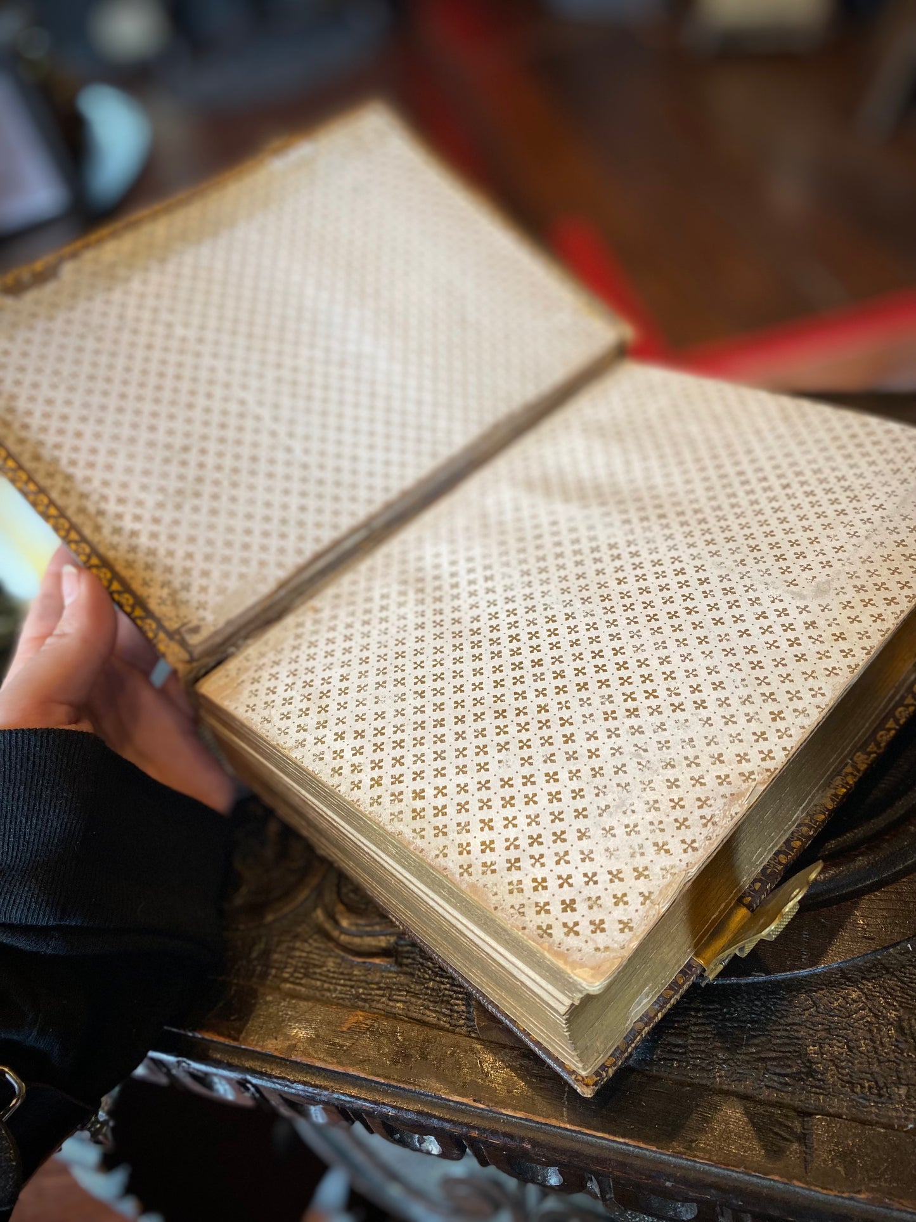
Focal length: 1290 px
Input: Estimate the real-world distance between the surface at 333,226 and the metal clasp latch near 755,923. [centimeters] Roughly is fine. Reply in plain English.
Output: Taking depth into account, the surface at 333,226 and the metal clasp latch near 755,923 are 27cm apart.
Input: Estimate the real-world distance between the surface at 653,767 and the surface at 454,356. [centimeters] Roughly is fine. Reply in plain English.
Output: Taking depth into account, the surface at 653,767 and the surface at 454,356 are 19cm apart.
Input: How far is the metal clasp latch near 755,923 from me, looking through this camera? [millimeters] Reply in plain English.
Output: The metal clasp latch near 755,923 has a depth from the camera of 311mm.
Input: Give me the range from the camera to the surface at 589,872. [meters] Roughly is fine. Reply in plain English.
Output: From the lens, the surface at 589,872 is about 0.29m away.
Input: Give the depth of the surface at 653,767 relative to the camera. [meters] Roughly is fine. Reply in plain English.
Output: In this image, the depth of the surface at 653,767 is roughly 0.30m.
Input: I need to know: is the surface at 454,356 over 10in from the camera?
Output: yes
